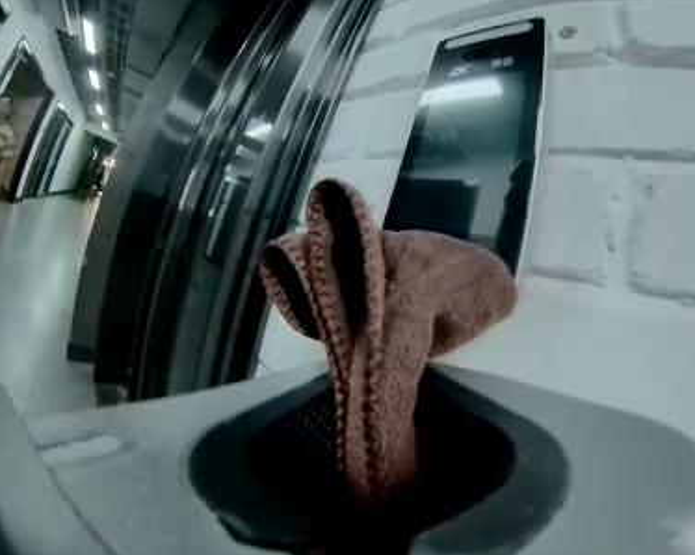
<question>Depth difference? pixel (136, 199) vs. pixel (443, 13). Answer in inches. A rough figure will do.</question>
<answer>Roughly 60 in</answer>
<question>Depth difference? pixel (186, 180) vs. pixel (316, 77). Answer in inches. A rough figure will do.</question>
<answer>Roughly 34 in</answer>
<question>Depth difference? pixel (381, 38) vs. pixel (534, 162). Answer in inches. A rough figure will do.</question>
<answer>Roughly 5 in</answer>
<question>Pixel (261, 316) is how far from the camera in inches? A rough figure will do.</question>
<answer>Roughly 9 in</answer>
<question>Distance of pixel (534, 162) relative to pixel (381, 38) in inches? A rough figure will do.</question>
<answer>Roughly 9 in</answer>
